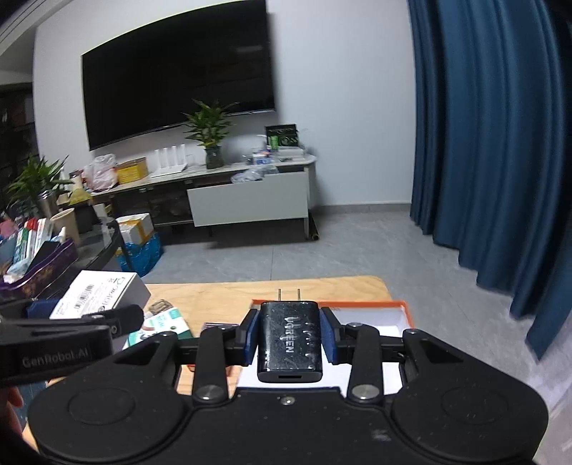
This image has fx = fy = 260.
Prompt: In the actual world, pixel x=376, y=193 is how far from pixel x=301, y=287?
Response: 1.46 metres.

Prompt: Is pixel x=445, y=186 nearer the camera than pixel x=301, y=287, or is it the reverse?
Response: Pixel x=301, y=287.

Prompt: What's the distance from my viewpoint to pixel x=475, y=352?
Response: 0.69 metres.

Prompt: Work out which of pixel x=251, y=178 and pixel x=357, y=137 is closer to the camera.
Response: Pixel x=251, y=178.

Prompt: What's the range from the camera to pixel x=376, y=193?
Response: 1.74 metres.

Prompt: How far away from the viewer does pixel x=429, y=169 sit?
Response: 1.33 metres.

